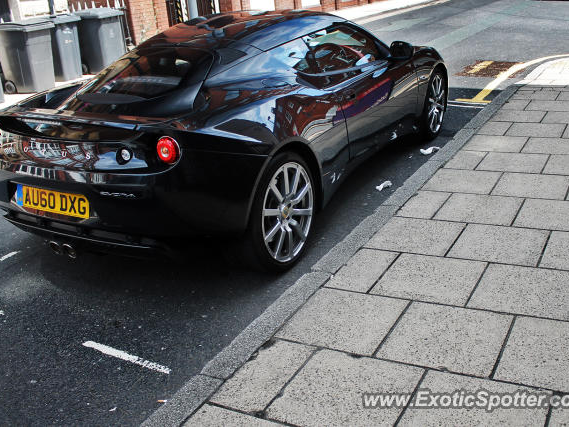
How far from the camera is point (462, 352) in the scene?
3022 millimetres

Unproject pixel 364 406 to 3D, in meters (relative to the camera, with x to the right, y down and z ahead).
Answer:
(0.34, 0.82, 2.72)

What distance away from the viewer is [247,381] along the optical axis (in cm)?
297

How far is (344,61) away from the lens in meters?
5.04

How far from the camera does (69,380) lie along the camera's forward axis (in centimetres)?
322

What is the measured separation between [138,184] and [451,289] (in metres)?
1.82

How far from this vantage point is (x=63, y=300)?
399cm

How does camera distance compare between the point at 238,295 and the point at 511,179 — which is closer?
the point at 238,295

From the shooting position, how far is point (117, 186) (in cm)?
341

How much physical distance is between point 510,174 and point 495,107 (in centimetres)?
242

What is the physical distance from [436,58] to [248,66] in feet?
9.63

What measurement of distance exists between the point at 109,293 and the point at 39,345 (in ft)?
2.01

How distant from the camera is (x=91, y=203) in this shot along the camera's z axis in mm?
3521

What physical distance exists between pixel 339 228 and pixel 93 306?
1871 mm

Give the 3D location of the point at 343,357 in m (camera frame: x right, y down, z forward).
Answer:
(0.28, 0.69, 3.08)

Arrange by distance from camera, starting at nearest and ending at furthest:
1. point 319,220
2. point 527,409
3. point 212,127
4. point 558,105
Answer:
point 527,409 → point 212,127 → point 319,220 → point 558,105

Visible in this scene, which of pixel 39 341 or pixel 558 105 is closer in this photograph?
pixel 39 341

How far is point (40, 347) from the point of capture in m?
3.52

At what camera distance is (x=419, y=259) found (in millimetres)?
4028

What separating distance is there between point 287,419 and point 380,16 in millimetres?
19500

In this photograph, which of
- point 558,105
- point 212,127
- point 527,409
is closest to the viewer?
point 527,409

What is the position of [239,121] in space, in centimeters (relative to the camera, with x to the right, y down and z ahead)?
(-26, -53, 373)

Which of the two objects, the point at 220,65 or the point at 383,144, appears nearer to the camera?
the point at 220,65
